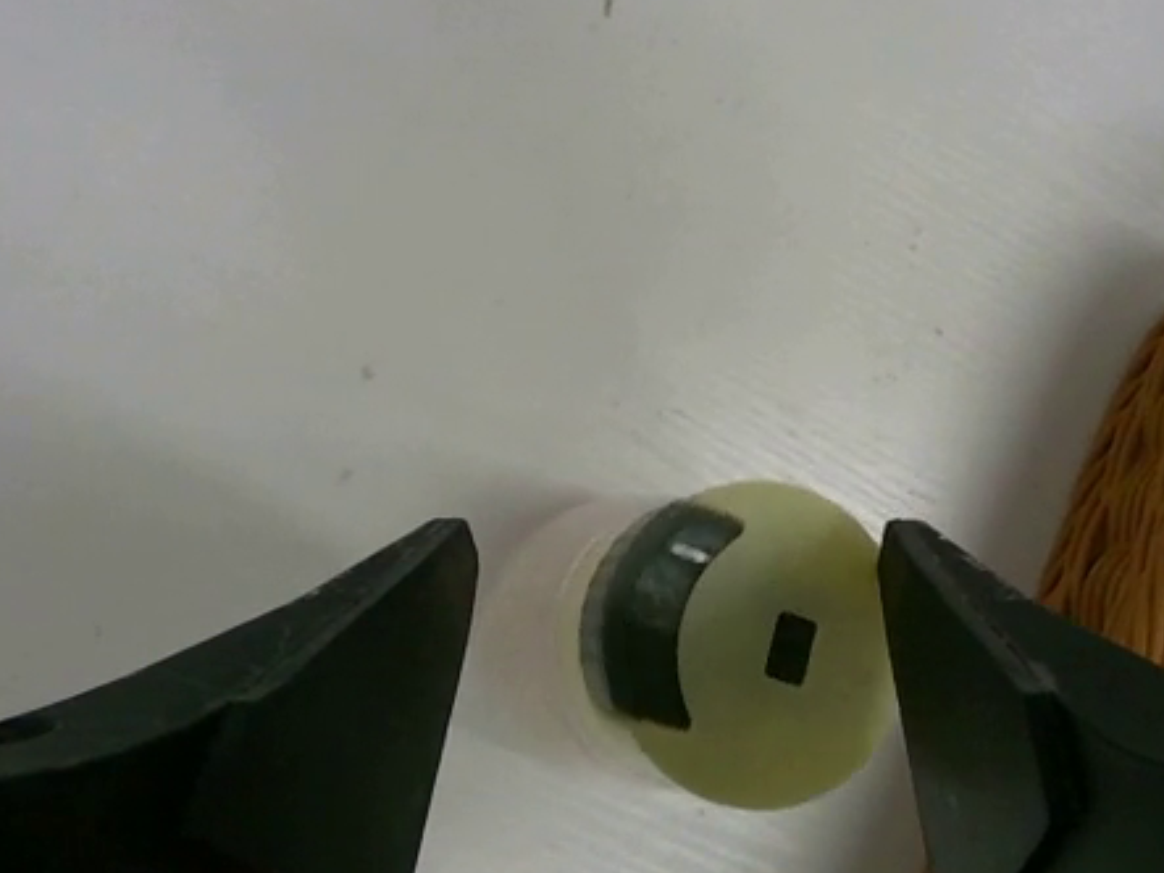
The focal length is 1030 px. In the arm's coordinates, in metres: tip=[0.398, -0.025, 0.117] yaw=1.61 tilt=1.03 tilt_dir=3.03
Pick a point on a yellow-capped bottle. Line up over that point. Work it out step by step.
Yellow-capped bottle: pixel (763, 653)
Going straight down, the gripper lands at: (672, 544)
Offset right in the picture: about 0.013 m
Offset up in the picture: about -0.016 m
Picture right, in the arm's axes = (cos(yaw), sin(yaw)) = (cos(1.61), sin(1.61)) = (-0.039, 0.999)
Picture up, in the arm's axes = (-sin(yaw), cos(yaw)) = (-0.999, -0.039)
Move = offset right * picture right + offset up * picture up = 0.013 * (-0.039, 0.999) + (-0.016) * (-0.999, -0.039) = (0.015, 0.014) m
Target = tip + move = (0.398, -0.025) + (0.015, 0.014) = (0.413, -0.011) m
Distance to move = sqrt(0.015^2 + 0.014^2) = 0.021 m
Lined up already (within 0.02 m)? 0.021 >= 0.02, so no
